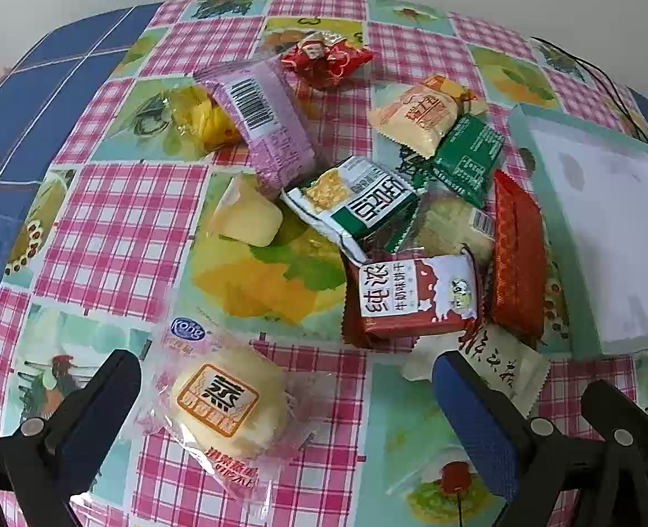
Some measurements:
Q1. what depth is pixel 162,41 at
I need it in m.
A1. 0.331 m.

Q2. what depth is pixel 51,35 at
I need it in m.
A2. 0.378 m.

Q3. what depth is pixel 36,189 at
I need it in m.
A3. 0.236 m.

